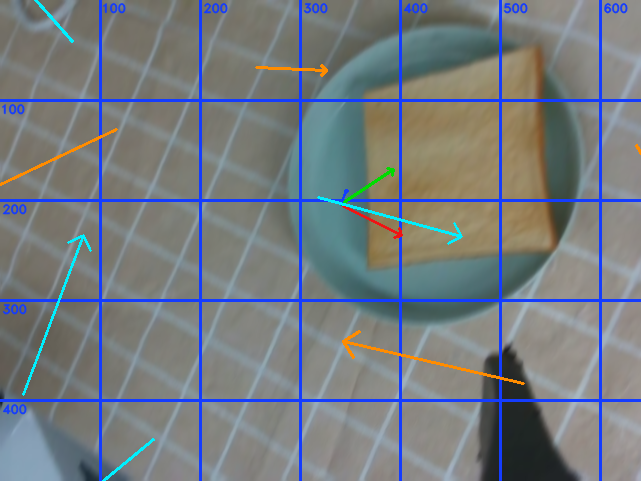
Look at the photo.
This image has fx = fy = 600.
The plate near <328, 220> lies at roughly 415 mm from the camera.
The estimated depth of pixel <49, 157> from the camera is 521 mm.
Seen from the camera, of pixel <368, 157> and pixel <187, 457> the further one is pixel <187, 457>.
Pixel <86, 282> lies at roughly 492 mm from the camera.
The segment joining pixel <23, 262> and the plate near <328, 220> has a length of 272 mm.
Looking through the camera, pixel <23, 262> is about 517 mm away.
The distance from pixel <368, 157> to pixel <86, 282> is 257 mm.
